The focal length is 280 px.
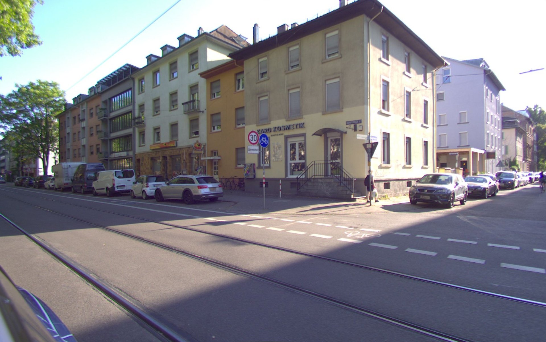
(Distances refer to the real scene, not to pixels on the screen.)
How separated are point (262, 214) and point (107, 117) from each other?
38.3 m

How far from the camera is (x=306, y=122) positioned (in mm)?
17237

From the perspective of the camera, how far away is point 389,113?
17.0 m

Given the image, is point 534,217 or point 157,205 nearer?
point 534,217

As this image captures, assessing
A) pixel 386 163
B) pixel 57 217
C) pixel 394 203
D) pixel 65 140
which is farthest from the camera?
pixel 65 140

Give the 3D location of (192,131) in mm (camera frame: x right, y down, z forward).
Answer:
(-7286, -3599, 27072)

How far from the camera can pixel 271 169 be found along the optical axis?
19.1 metres

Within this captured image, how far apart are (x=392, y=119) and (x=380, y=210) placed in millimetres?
7766

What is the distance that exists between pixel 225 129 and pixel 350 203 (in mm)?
13616

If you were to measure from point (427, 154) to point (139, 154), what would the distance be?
98.6 feet

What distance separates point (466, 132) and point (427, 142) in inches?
814

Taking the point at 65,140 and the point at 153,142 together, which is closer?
the point at 153,142

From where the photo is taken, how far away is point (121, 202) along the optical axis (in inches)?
636

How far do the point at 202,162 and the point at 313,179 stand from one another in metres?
13.2

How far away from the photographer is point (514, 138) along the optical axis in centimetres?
5628

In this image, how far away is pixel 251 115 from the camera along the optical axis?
20274 mm

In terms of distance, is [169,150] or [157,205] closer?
[157,205]

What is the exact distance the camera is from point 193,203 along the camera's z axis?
1479cm

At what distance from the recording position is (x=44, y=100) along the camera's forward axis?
174 feet

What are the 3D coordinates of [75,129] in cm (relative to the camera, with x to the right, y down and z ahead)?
(-3434, -695, 5043)

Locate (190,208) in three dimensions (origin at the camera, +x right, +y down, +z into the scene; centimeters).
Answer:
(-355, 170, 1293)

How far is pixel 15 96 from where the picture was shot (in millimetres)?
49936

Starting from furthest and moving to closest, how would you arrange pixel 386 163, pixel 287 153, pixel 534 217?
pixel 287 153 → pixel 386 163 → pixel 534 217
